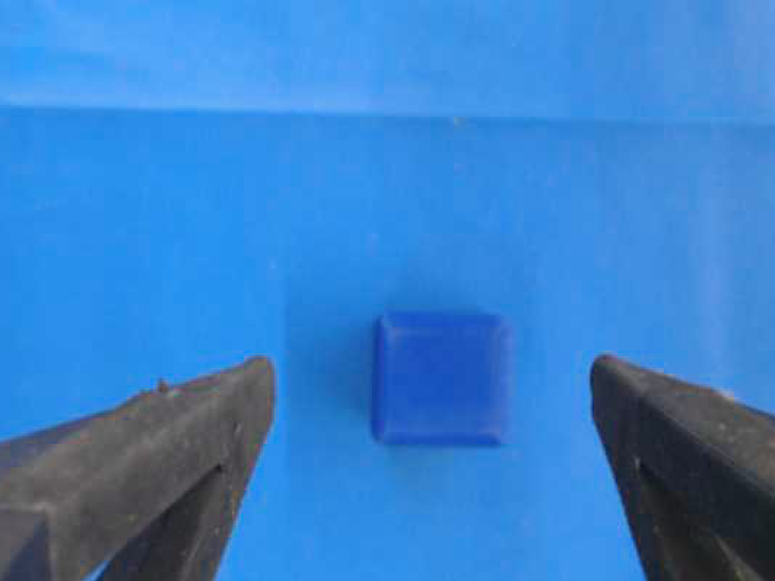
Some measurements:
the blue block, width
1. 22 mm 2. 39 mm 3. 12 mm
2. 39 mm
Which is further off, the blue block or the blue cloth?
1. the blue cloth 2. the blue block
1. the blue cloth
